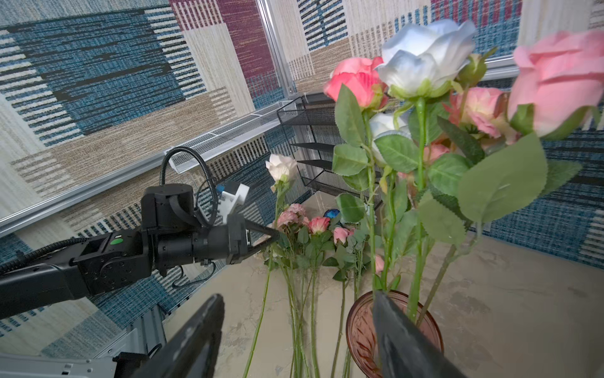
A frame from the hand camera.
<question>What is the distance between the camera and the point at [260, 27]?
1: 1377 mm
2: 2557 mm
3: 742 mm
4: 400 mm</question>
<answer>3</answer>
<question>What is the distance between the camera and the point at [248, 170]?
1: 818 mm
2: 436 mm
3: 2880 mm
4: 1535 mm</question>
<answer>1</answer>
<question>What is the distance between the camera and the point at [290, 92]?
1: 404 mm
2: 94 mm
3: 835 mm
4: 195 mm</question>
<answer>3</answer>
<question>What is the distance between the camera and the point at [429, 110]?
1: 348 mm
2: 199 mm
3: 65 mm
4: 114 mm</question>
<answer>2</answer>
<question>What is the distance between the camera and the point at [366, 126]?
1: 241 mm
2: 170 mm</question>
<answer>1</answer>
